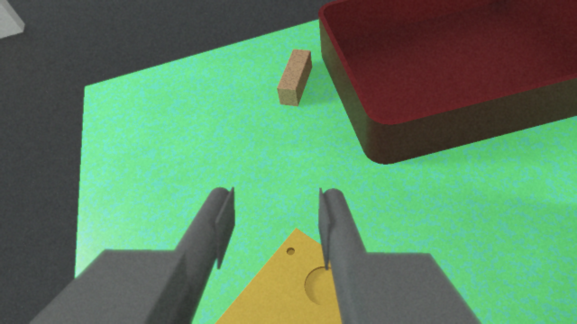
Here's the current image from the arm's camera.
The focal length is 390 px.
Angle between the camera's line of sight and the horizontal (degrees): 53
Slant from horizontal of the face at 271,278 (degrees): 0
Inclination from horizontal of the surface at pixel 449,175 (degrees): 0
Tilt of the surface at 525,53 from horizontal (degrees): 0
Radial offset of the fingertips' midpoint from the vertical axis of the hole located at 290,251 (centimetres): 6
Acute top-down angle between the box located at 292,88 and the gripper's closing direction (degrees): 75
